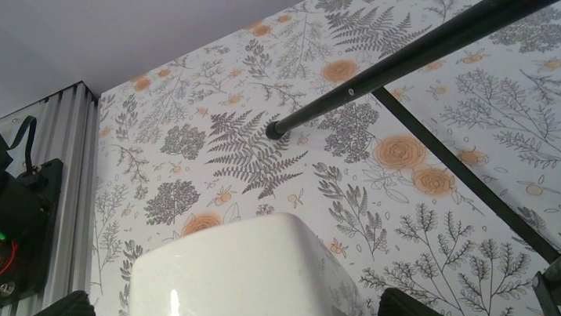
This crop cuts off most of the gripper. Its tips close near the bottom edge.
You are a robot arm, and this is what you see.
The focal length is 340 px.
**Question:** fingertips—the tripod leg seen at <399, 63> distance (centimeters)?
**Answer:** roughly 14.8 centimetres

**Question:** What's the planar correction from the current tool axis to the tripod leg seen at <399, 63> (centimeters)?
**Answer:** right 8.0 centimetres, up 5.8 centimetres

